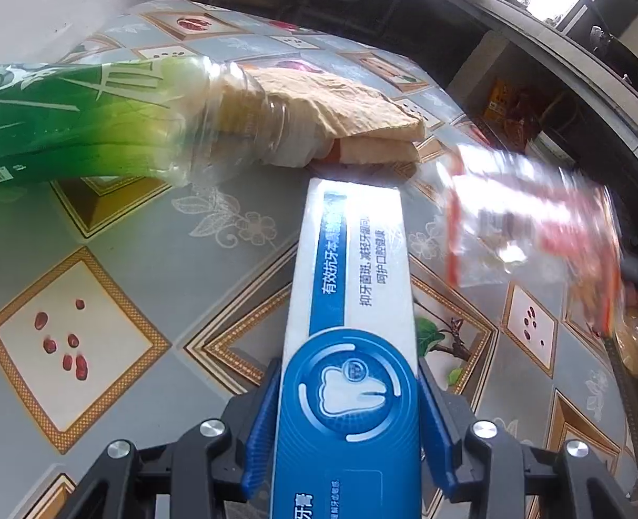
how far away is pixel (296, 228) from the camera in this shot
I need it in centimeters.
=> around 17.8 cm
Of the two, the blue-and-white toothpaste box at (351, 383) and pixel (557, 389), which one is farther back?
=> pixel (557, 389)
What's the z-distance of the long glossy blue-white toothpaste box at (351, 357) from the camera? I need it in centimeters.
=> around 9.9 cm
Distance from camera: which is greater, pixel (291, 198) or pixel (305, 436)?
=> pixel (291, 198)
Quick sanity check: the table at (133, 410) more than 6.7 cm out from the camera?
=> yep
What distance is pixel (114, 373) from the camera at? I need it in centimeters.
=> around 10.0 cm
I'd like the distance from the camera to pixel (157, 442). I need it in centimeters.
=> around 9.2 cm
